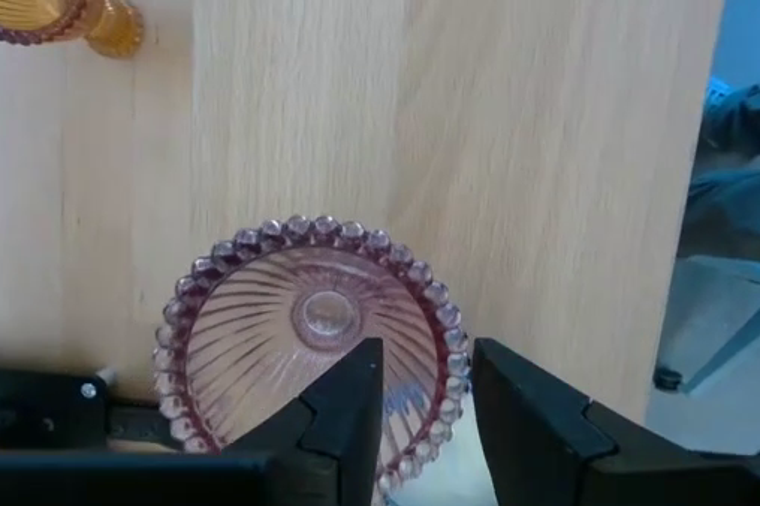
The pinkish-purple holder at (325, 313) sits 0.03 metres from the gripper's fingertips.
